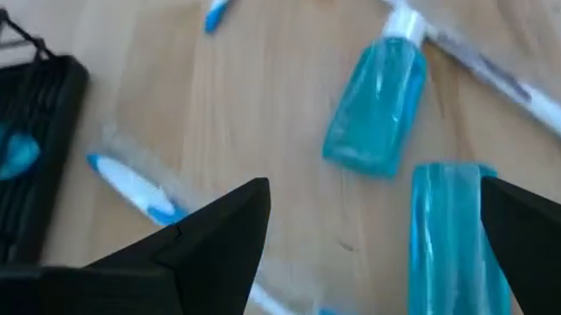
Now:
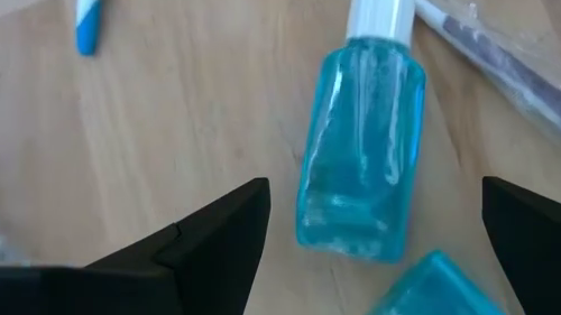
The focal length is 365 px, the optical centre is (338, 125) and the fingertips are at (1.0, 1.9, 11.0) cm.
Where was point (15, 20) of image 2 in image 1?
[168, 12]
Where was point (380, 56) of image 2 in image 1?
[398, 48]
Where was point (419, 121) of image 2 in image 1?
[418, 90]
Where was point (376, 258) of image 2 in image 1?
[377, 174]
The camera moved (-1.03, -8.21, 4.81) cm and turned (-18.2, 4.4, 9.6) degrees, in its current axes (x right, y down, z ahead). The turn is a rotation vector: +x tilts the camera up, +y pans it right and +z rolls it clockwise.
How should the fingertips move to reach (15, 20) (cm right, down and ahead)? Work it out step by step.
In image 1: (168, 12)
Lens distortion: small
Corrected for the turn = (168, 12) rotated by (18.2, -4.4, -9.6) degrees = (70, -101)
Parallax in y = -101 - 20 = -121 px
Pixels from centre = -101 - 125 = -226 px
Depth = (focal length * move down - pixels from centre * move ahead) / parallax = (365 * (-8.21) - (-226) * 4.81) / (-121) = (-2996.65 - (-1087.06)) / (-121) = -1909.59 / (-121) = 15.8 cm
Right of the camera ≈ -14.2 cm
Down from the camera ≈ -4.6 cm
Offset = (right, down, depth) - fingertips = (-14.2, -4.6, 15.8) - (1.0, 1.9, 11.0) = (-15.2, -6.5, 4.8) cm
Would the fingertips close on that exact spot? no
